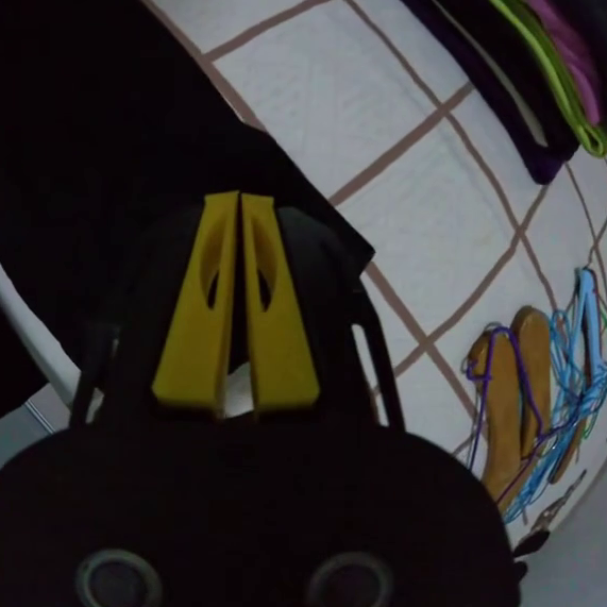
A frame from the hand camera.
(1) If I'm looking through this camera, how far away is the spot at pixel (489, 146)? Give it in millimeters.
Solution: Approximately 439mm.
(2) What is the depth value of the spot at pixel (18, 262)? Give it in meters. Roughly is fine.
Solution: Approximately 0.28m.
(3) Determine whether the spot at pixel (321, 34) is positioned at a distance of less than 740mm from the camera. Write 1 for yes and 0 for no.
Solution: 1
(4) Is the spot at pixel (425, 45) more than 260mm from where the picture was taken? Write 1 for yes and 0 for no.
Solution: 1
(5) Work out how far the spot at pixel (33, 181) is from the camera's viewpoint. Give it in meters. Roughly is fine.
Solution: Approximately 0.26m.
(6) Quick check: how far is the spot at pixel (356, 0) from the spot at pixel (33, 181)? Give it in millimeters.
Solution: Approximately 603mm.
